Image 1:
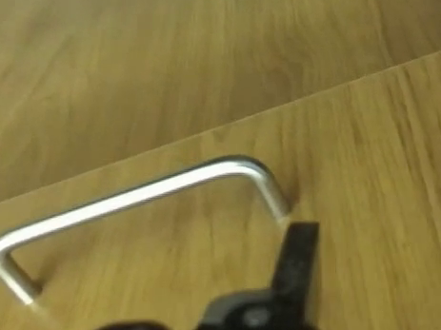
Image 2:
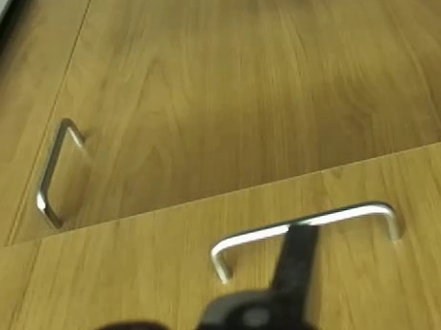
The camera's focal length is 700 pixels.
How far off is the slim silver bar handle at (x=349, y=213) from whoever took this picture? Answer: 367 millimetres.
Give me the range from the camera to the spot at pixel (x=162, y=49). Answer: 695 millimetres.
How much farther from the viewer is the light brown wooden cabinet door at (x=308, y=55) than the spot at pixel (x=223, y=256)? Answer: 194 millimetres.
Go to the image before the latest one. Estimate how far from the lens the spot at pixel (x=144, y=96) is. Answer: 436 millimetres.
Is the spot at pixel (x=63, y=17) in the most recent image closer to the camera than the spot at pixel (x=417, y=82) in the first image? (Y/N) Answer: N.
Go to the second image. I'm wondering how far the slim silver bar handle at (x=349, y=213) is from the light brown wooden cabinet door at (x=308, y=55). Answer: 273 millimetres.
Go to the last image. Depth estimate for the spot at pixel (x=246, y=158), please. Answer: 529 millimetres.
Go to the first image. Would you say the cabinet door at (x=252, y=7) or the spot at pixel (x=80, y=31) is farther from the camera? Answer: The spot at pixel (x=80, y=31).
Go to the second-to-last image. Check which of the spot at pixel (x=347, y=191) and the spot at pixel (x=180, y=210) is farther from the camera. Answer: The spot at pixel (x=180, y=210).
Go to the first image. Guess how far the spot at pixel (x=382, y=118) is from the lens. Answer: 255 millimetres.
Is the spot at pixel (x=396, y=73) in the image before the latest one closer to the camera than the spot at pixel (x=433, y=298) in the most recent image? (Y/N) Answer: Y.
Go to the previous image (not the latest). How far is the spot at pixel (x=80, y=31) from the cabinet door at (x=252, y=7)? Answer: 160 millimetres.
